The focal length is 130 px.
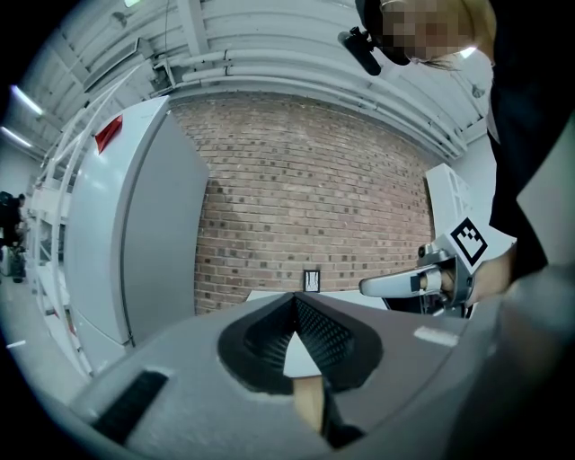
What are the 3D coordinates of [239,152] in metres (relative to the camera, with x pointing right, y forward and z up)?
(-0.382, 0.899, 0.562)

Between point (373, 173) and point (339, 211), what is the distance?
0.532m

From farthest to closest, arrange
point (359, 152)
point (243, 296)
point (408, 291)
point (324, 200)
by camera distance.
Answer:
point (359, 152)
point (324, 200)
point (243, 296)
point (408, 291)

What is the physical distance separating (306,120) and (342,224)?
0.965m

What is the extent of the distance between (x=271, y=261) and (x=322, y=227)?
405 millimetres

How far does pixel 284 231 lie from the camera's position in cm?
87.3

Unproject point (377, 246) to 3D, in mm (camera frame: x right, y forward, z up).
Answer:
(686, 956, -151)

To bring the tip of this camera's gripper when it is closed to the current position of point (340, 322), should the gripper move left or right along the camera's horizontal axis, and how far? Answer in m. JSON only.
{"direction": "right", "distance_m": 0.018}

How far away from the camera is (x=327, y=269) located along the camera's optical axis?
0.877 m

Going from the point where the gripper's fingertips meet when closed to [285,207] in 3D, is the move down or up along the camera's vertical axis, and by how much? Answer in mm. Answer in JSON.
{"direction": "up", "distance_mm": 184}

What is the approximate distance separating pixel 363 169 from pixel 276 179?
755 millimetres

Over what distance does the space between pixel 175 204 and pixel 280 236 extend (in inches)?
23.87

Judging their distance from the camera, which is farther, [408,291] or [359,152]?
[359,152]

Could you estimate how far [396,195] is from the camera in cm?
105.6

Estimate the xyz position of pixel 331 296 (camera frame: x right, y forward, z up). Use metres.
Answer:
(0.259, 0.776, -0.431)

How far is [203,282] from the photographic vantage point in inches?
29.74

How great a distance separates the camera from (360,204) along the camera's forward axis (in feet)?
3.213

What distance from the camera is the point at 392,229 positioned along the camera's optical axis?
0.998 metres

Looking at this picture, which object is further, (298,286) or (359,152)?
(359,152)

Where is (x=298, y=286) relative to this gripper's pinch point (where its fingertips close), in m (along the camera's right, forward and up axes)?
(0.045, 0.728, -0.329)

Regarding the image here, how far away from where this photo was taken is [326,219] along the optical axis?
3.025 ft

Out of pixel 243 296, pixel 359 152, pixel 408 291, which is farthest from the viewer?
pixel 359 152

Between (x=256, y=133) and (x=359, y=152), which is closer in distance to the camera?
(x=256, y=133)

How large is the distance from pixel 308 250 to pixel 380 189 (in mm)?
838

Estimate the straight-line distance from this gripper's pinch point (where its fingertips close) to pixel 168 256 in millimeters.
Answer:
656

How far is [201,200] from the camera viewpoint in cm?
73.4

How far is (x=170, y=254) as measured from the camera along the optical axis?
481 mm
